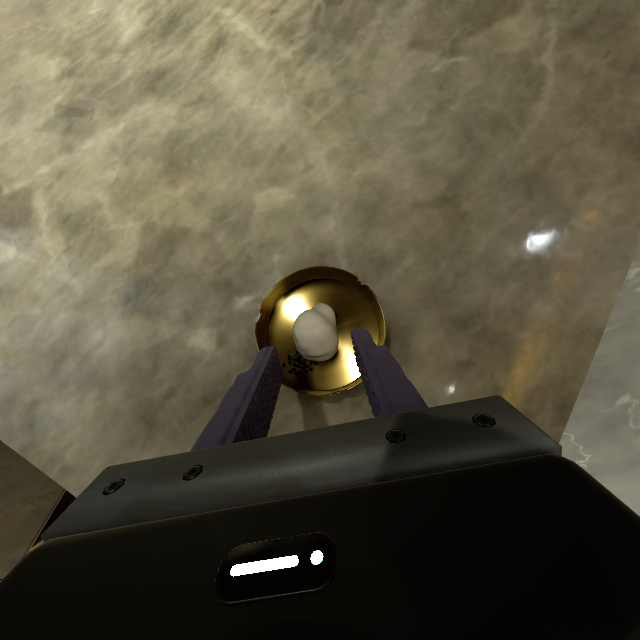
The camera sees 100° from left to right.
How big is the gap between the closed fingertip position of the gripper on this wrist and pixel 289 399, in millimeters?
70

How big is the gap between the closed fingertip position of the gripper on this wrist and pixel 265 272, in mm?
109

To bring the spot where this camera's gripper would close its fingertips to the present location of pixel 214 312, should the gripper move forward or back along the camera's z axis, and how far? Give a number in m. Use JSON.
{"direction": "forward", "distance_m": 0.067}

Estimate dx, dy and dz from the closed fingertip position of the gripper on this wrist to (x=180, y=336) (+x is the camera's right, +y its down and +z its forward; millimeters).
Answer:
(-128, -8, 66)

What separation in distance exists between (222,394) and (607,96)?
451 millimetres

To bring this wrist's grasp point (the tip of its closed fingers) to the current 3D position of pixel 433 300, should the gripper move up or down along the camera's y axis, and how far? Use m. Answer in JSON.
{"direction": "up", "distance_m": 0.040}

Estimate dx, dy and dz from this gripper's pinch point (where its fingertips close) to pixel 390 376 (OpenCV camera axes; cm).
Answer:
(3.2, 0.0, -7.3)

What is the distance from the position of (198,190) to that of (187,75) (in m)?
0.148

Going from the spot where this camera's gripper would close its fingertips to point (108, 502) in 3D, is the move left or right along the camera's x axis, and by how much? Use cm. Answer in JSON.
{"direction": "left", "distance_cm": 4.7}

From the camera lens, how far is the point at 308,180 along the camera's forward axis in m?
0.266

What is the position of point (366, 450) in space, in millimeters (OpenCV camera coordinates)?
(11, 30, 61)

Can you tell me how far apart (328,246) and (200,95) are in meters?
0.232

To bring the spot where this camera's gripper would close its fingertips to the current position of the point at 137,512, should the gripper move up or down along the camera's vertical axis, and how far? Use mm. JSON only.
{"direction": "down", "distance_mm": 19}

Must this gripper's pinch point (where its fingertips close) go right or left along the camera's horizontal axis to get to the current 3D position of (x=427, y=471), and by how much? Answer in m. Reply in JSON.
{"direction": "right", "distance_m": 0.024}

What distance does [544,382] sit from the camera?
8.47 inches

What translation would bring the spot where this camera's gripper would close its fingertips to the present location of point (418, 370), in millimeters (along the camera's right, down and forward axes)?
(86, 19, 41)

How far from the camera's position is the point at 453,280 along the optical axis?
0.236 meters

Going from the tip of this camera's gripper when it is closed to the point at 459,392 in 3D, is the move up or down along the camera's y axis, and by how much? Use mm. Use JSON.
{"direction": "down", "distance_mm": 36}

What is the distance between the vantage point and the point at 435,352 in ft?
0.745

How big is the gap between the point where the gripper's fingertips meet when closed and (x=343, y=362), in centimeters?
5.4
